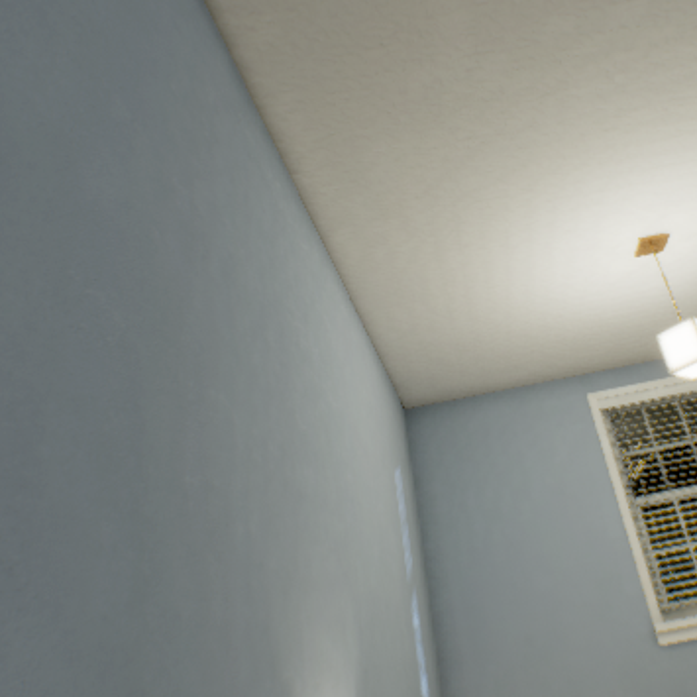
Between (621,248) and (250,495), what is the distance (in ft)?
7.58

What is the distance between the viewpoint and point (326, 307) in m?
2.55

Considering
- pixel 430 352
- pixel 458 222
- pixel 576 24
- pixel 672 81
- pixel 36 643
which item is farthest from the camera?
pixel 430 352

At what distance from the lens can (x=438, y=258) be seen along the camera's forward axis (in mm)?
2883

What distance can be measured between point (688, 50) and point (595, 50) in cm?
33

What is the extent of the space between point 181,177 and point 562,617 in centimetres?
367

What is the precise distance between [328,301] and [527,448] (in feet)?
7.78

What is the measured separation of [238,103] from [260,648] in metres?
1.38

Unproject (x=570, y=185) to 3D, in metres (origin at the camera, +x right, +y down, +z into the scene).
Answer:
(0.93, -0.68, 2.45)

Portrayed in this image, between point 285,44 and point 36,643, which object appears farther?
point 285,44

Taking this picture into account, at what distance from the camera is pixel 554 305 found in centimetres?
342

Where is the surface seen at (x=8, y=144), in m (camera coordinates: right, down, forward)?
(-0.40, -0.25, 0.83)

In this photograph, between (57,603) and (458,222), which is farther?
(458,222)

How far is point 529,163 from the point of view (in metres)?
2.32

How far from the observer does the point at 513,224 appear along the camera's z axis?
8.79 ft

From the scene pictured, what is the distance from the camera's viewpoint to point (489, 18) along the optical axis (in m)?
1.72

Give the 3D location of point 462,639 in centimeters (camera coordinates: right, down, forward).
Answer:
(73, 177, 402)

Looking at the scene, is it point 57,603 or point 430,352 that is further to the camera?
point 430,352

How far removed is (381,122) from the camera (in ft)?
6.85

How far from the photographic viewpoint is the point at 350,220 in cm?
258

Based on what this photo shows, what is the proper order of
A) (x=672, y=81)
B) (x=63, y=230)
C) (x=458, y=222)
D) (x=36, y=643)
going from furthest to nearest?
(x=458, y=222) → (x=672, y=81) → (x=63, y=230) → (x=36, y=643)

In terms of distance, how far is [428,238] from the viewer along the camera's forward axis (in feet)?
8.96

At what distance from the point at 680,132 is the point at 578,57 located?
2.13 feet
